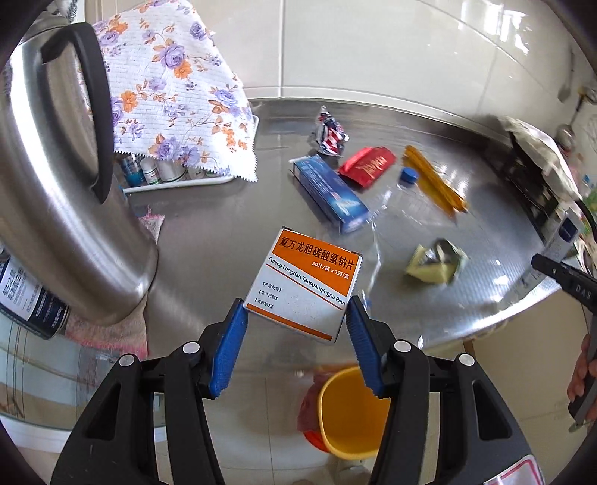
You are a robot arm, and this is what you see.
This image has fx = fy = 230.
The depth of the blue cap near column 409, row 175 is 34.9 centimeters.
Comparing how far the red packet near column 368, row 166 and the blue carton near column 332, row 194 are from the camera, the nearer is the blue carton.
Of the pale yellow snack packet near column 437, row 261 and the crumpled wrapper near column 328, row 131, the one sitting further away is the crumpled wrapper.
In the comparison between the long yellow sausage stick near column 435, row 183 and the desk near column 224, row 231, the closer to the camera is the desk.
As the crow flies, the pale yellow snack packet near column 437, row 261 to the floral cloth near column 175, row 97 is 42.5 centimeters.
